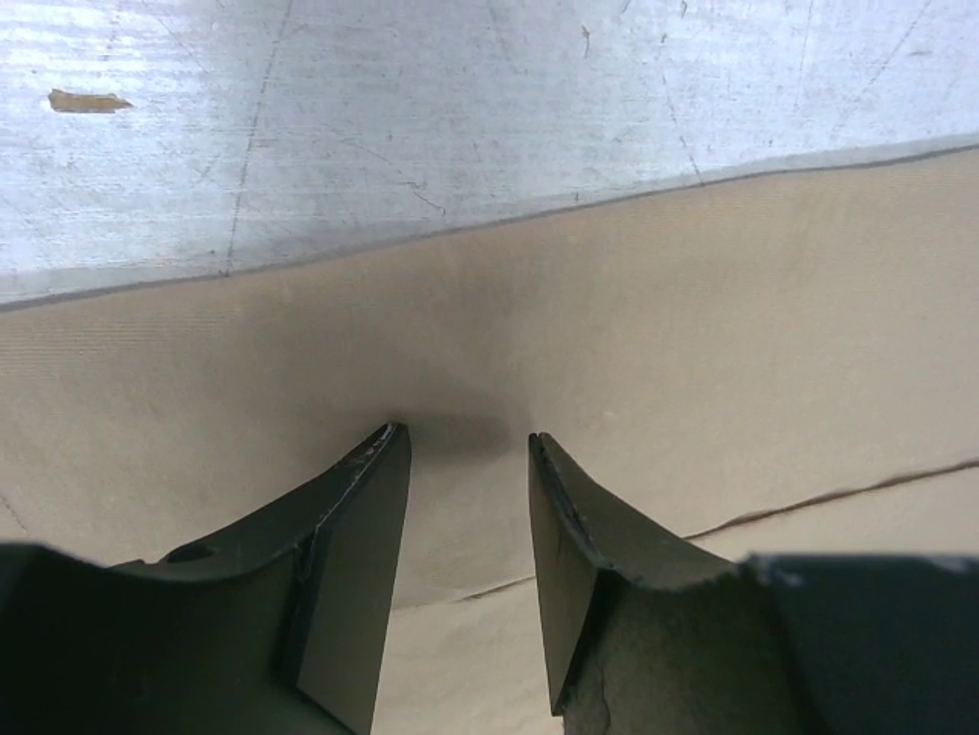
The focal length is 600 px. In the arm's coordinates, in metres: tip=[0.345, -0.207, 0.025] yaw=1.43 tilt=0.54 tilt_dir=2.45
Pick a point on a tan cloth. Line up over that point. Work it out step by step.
Tan cloth: pixel (736, 348)
Going straight down, the gripper lands at: (456, 424)
Gap right in the image ≈ 0.083 m
Gap up in the image ≈ 0.012 m
Image right, in the arm's axes = (cos(yaw), sin(yaw)) = (cos(1.43), sin(1.43)) = (0.140, 0.990)
Image up, in the arm's axes = (-sin(yaw), cos(yaw)) = (-0.990, 0.140)
Move = gap right × image right + gap up × image up = 0.083 × (0.140, 0.990) + 0.012 × (-0.990, 0.140) = (0.000, 0.084) m
Target = tip + move = (0.345, -0.207) + (0.000, 0.084) = (0.345, -0.123) m
Length of the move = √(0.000² + 0.084²) = 0.084 m
Lined up before the move (within 0.02 m)? 0.084 ≥ 0.02, so no
